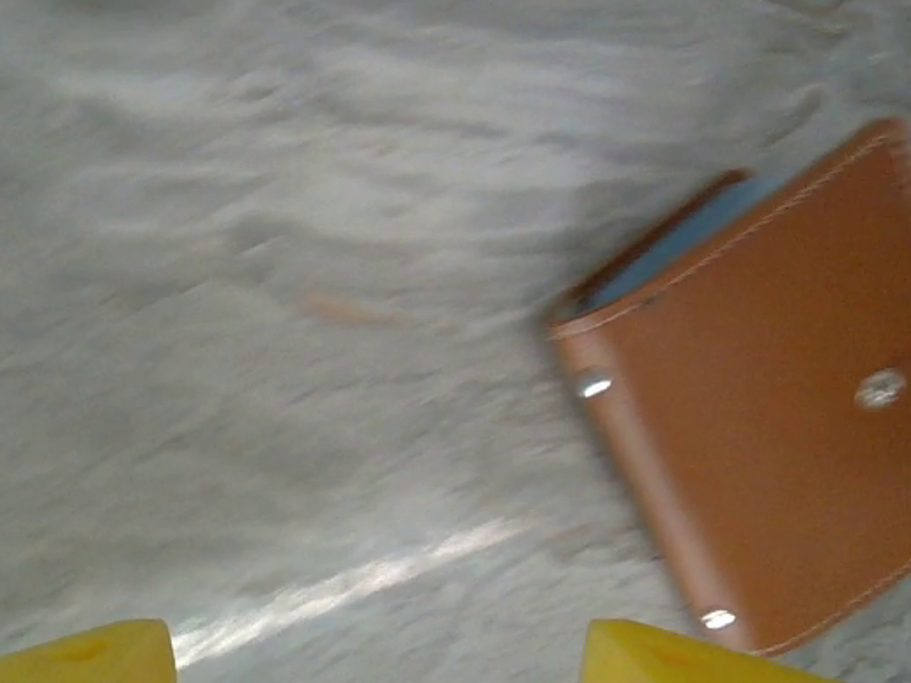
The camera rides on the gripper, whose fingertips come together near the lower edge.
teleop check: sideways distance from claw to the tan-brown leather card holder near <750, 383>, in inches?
3.2 inches right
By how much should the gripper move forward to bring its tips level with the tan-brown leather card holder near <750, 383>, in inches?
Approximately 2.7 inches
